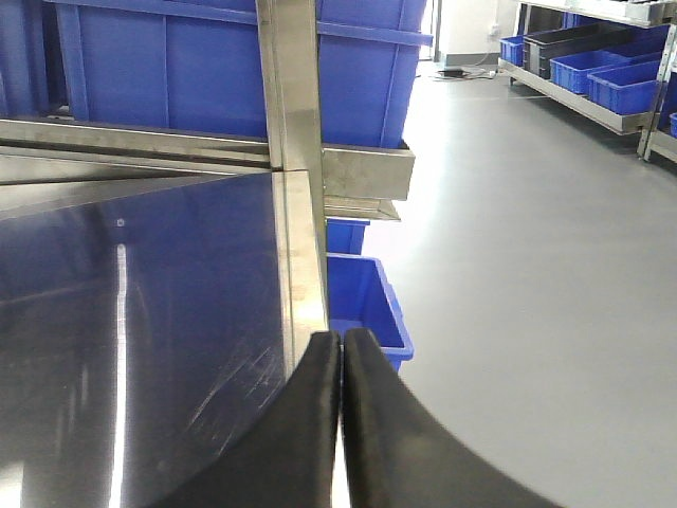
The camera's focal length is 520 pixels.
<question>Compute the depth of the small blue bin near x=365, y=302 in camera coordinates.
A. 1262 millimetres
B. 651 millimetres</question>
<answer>A. 1262 millimetres</answer>
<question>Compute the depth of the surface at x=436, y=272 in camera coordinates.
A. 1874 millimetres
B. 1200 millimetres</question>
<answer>A. 1874 millimetres</answer>
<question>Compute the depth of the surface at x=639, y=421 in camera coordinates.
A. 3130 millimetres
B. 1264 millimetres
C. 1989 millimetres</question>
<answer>B. 1264 millimetres</answer>
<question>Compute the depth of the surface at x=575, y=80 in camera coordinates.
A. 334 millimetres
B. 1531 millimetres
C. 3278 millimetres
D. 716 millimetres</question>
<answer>C. 3278 millimetres</answer>
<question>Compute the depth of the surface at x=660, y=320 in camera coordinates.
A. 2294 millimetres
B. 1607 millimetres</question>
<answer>B. 1607 millimetres</answer>
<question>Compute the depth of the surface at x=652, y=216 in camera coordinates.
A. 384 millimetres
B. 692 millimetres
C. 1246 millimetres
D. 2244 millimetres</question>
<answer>D. 2244 millimetres</answer>
